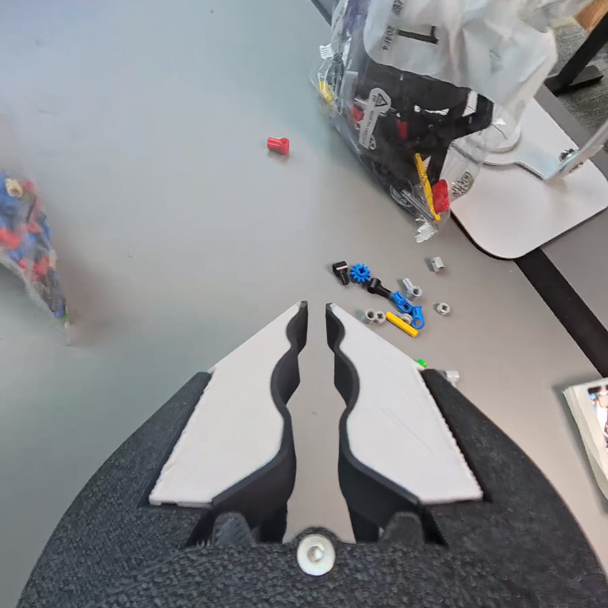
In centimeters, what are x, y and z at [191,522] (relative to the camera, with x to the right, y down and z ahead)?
(-2.0, 3.9, 5.7)

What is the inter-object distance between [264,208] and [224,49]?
0.158 m

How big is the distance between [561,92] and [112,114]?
2051mm

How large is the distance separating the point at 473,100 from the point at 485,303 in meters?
0.126

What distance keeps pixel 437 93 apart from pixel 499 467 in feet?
0.693

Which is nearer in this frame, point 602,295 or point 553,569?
point 553,569

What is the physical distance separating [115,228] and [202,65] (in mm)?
162

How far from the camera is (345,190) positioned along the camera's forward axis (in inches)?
10.21

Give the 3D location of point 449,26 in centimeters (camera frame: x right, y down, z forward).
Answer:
(6.9, -12.7, 16.8)

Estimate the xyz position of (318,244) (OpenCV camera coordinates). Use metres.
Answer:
(0.011, -0.039, 0.236)

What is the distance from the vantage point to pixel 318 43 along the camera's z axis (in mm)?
325

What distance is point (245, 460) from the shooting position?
0.222 feet

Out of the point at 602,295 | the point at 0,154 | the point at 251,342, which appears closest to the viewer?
the point at 251,342

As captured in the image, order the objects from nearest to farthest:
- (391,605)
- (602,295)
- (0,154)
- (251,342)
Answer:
(391,605) → (251,342) → (0,154) → (602,295)

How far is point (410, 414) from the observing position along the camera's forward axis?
7.8 centimetres

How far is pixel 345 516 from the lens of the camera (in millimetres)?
166

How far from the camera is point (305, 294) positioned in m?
0.219

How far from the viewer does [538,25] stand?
0.494 ft

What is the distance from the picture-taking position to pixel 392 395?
84 mm

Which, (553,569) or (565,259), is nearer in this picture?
(553,569)

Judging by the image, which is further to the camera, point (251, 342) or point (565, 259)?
point (565, 259)

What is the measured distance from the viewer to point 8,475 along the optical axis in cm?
15.7

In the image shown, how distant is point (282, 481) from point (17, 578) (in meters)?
0.163
